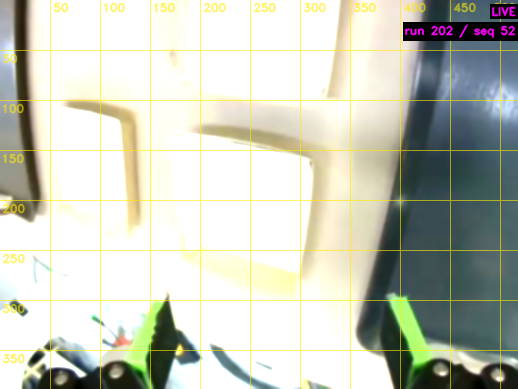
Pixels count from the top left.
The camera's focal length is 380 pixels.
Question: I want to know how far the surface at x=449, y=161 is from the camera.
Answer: 0.275 m

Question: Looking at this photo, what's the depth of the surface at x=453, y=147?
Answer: 0.269 m

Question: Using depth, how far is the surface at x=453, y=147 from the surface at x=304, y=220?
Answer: 0.145 m

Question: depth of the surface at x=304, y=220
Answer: 0.342 m

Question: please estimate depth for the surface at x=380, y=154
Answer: 0.300 m

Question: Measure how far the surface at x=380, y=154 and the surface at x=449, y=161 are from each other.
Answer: 0.057 m

